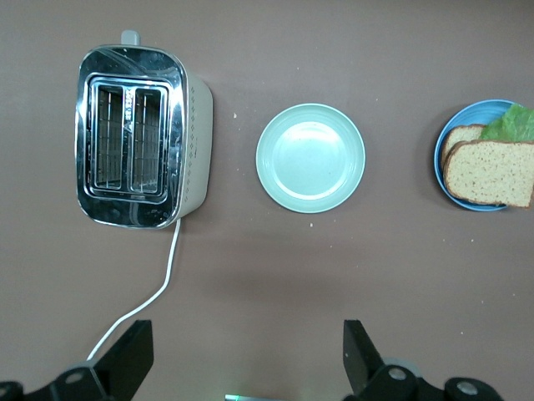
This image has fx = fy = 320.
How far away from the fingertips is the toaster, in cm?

38.3 centimetres

